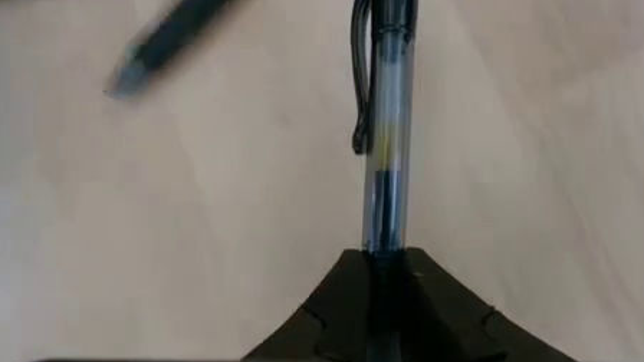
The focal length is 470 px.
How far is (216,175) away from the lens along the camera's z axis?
14.9cm

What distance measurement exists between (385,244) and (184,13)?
106mm

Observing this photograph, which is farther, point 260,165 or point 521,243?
point 260,165

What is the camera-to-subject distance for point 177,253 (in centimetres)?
15.0

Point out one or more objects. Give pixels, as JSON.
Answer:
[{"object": "clear-barrelled pen", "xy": [385, 101]}]

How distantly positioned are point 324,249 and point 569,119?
0.078m

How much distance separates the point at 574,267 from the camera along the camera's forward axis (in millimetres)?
121

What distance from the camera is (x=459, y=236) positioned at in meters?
0.129

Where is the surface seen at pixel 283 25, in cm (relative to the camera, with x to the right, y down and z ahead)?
(-1.2, -4.9, 14.9)

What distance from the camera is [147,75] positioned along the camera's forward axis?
15.9cm

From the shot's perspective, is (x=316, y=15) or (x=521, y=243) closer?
(x=521, y=243)

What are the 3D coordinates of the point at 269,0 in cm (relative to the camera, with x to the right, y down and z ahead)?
(-1.7, -5.8, 15.1)

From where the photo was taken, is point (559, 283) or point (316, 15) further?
point (316, 15)

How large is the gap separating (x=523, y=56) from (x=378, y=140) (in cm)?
5.8

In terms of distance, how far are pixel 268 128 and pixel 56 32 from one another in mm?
90

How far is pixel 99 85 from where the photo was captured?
0.536 feet

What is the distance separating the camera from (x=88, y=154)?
6.36 inches

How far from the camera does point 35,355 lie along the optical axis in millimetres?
159
